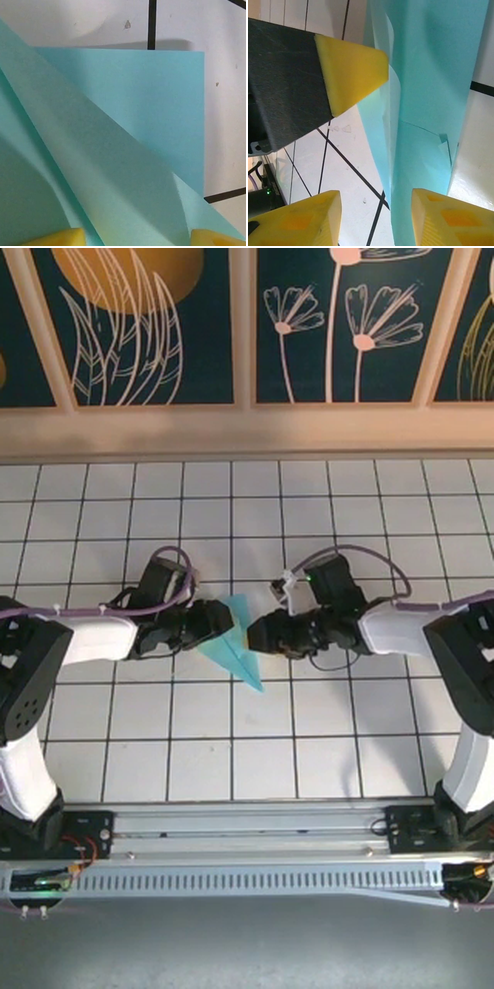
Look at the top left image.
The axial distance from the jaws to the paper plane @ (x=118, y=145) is 0.3 inches.
